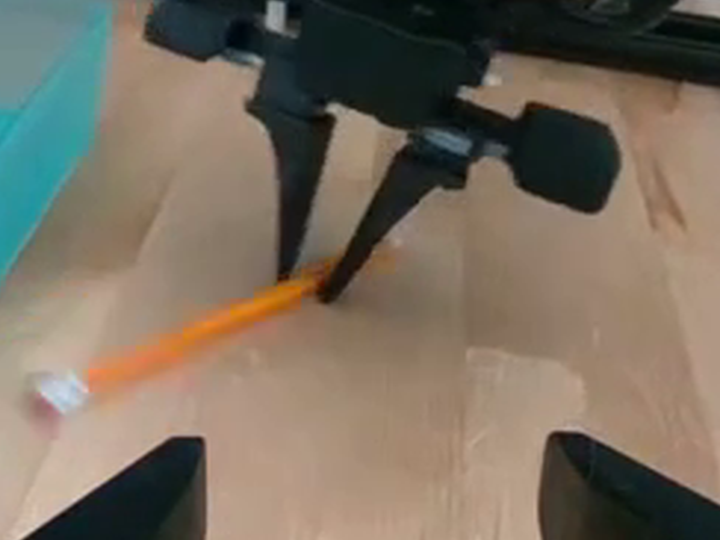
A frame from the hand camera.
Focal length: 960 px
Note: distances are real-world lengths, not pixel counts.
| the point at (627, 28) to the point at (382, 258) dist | 12.0 inches. |
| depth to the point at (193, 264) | 15.8 inches. |
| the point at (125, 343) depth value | 14.0 inches. |
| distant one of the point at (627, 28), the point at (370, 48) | The point at (627, 28). |
